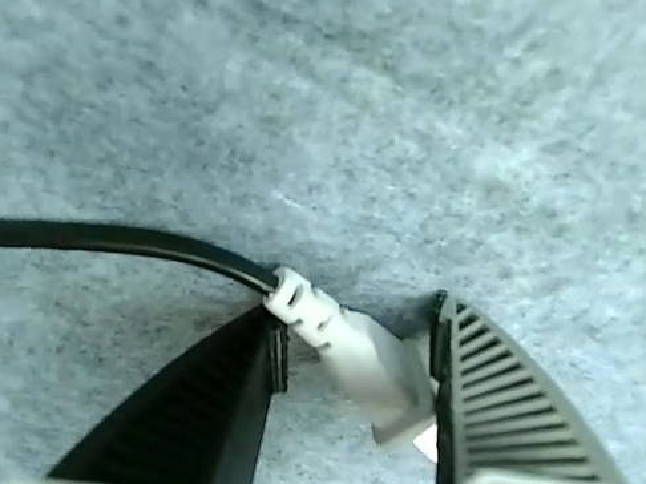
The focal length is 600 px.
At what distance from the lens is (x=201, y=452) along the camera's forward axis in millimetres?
86

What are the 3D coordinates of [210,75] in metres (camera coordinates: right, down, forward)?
(-0.017, -0.025, 0.088)

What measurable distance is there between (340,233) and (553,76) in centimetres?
4.3

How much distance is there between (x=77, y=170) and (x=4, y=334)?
5.4cm

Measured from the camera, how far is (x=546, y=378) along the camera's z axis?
0.327 ft

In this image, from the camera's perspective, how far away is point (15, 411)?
15.4 cm

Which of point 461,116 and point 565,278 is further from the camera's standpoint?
point 565,278

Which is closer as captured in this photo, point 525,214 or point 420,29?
point 420,29

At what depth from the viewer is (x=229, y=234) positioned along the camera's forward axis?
0.110 metres

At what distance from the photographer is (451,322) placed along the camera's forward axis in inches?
4.40

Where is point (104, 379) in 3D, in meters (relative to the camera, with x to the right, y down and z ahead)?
(-0.052, 0.033, 0.143)

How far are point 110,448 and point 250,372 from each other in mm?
27

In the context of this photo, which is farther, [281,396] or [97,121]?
[281,396]

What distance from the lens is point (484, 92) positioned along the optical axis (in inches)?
3.43

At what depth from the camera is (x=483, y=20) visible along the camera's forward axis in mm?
81

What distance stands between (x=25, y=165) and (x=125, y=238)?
2.1cm

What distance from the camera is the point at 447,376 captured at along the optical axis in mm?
101
